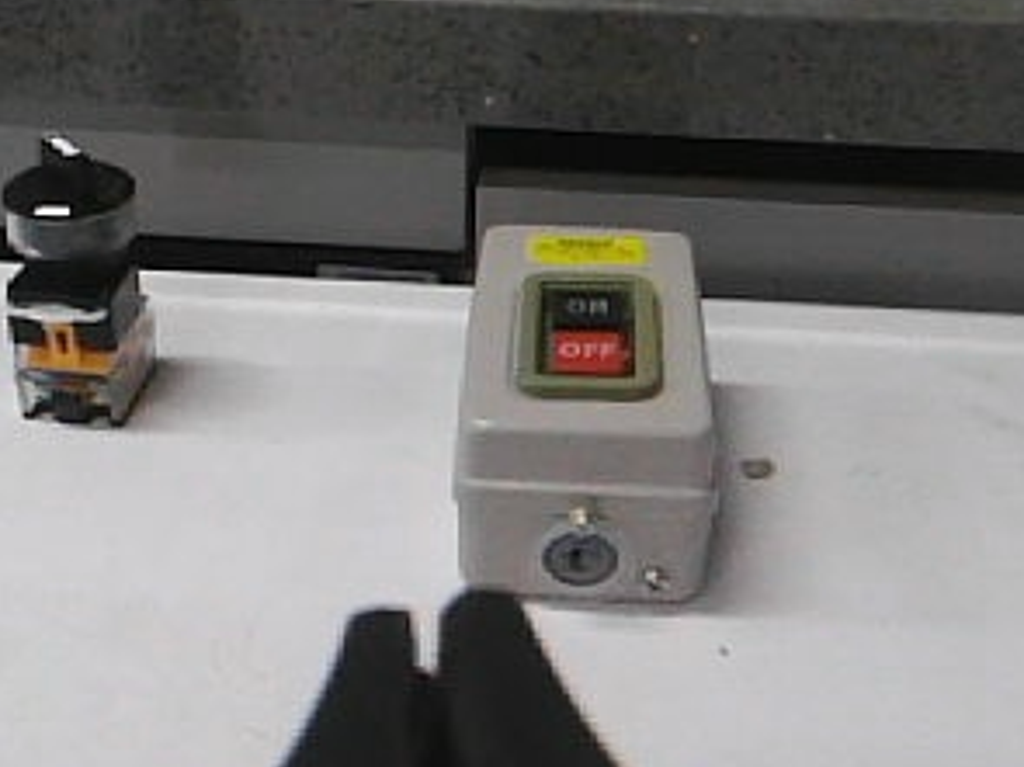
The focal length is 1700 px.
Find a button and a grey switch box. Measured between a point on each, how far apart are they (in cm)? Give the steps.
Button: at (581, 348), depth ≈ 40.2 cm
Grey switch box: at (588, 418), depth ≈ 38.1 cm
Difference in the image plane ≈ 1.5 cm
Depth difference = 40.2 - 38.1 = 2.1 cm
Total distance = √(difference in the image plane² + depth difference²) = √(1.5² + 2.1²) = 2.6 cm
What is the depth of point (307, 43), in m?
0.498
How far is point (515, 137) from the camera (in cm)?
53.5
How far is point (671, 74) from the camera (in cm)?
48.9
